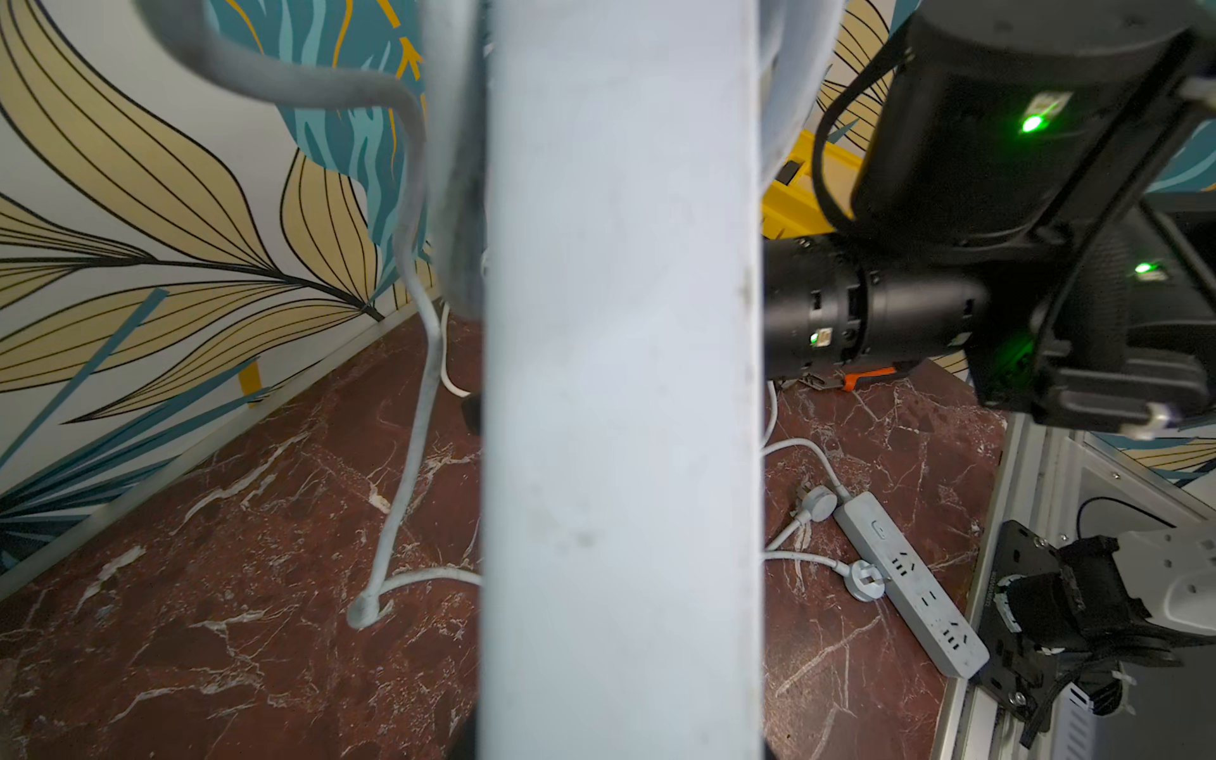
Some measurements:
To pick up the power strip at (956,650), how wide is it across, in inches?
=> Roughly 2.0 inches
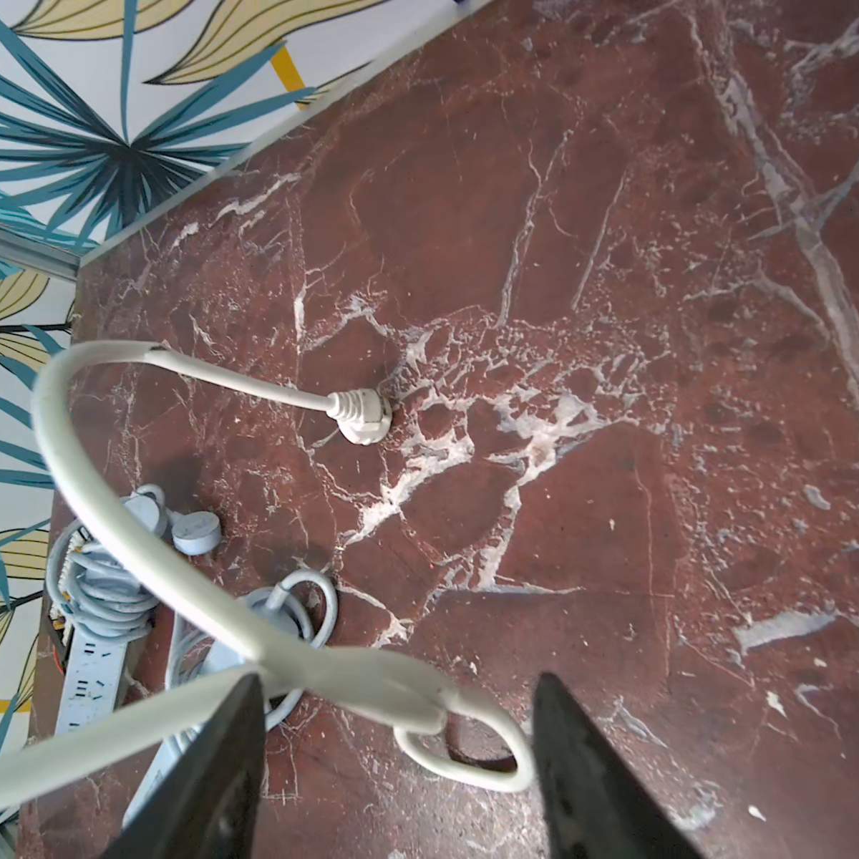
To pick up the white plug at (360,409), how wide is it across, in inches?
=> Roughly 1.4 inches
